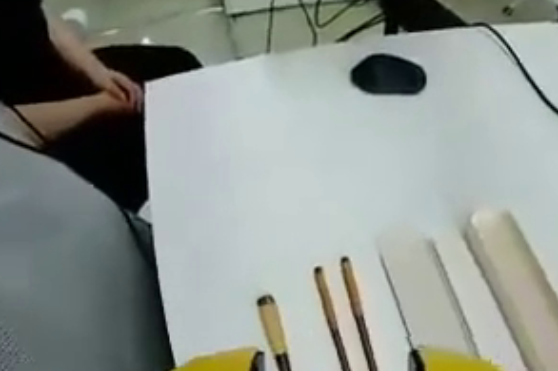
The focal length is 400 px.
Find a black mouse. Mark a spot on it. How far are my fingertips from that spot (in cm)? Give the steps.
Where the fingertips would meet: at (359, 336), depth ≈ 12.8 cm
Black mouse: at (379, 75), depth ≈ 52.7 cm
Ahead = object depth − fingertip depth = 52.7 − 12.8 = 39.9 cm
Right of the fingertips ≈ 6.1 cm
Down from the fingertips ≈ -18.6 cm
Distance = √(ahead² + right² + down²) = √(39.9² + 6.1² + (-18.6)²) = 44.4 cm
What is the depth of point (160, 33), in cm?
202.9
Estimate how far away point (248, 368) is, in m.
0.094
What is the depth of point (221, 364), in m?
0.095
